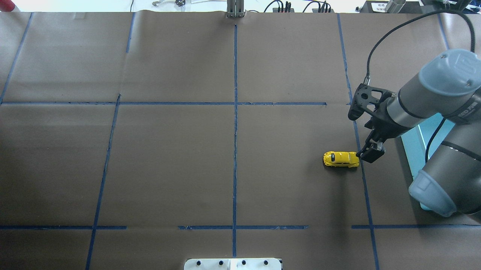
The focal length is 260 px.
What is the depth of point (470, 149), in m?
0.415
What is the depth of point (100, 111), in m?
0.887
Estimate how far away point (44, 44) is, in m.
0.979
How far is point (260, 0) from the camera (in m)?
1.203
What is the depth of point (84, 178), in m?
0.802
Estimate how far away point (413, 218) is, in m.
0.771
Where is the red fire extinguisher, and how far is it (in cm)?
(5, 5), 114.1 cm
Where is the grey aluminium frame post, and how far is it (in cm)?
(235, 8), 99.1 cm
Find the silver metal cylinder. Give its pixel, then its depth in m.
(392, 6), 1.079 m
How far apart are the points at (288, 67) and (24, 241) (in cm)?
97.0
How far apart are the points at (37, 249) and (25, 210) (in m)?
0.122
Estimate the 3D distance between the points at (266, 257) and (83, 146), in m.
0.655
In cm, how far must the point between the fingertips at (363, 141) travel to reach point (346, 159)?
11.3
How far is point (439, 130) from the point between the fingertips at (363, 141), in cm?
16.4
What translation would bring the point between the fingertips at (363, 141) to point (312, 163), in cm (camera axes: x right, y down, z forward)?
-10.1, 7.3, 12.9
